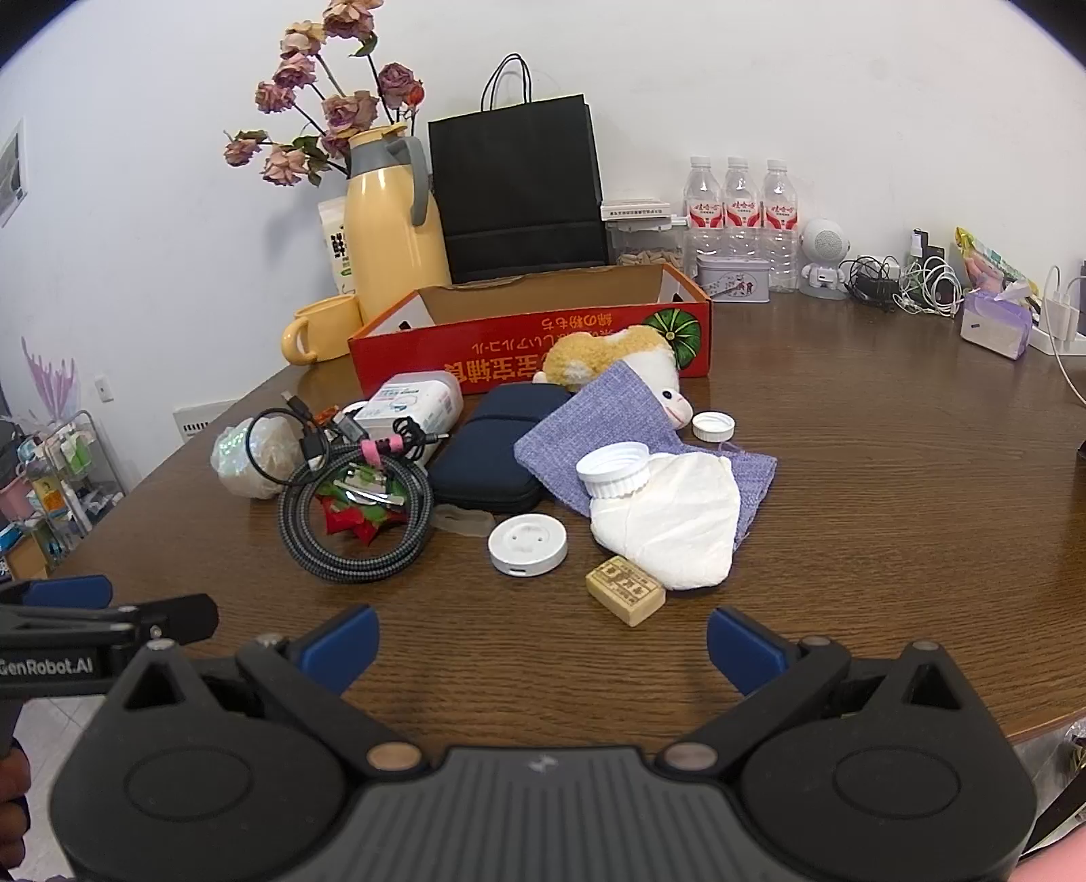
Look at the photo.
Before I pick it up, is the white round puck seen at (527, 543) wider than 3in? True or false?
false
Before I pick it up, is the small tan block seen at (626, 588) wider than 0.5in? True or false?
true
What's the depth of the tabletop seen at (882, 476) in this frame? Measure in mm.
About 282mm.
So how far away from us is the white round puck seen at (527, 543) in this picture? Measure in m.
That's 0.259m.
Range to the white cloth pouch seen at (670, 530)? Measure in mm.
It's 239mm away.
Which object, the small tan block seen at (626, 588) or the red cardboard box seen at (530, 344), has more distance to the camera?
The red cardboard box is the more distant one.
